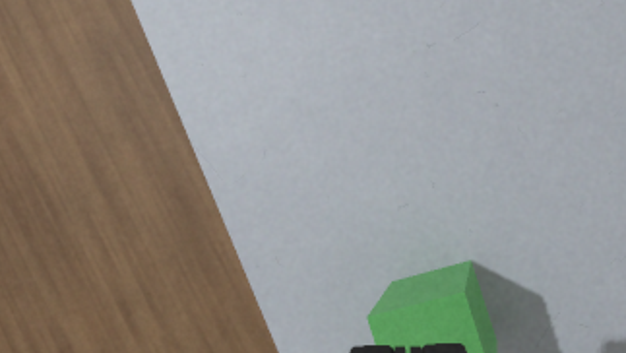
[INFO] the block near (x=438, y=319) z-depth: 13.5 cm
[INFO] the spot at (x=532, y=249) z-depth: 15.6 cm
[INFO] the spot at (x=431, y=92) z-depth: 16.4 cm
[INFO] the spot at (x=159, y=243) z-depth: 20.7 cm
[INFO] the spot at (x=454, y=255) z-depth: 16.6 cm
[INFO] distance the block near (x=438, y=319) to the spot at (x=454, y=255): 3.6 cm
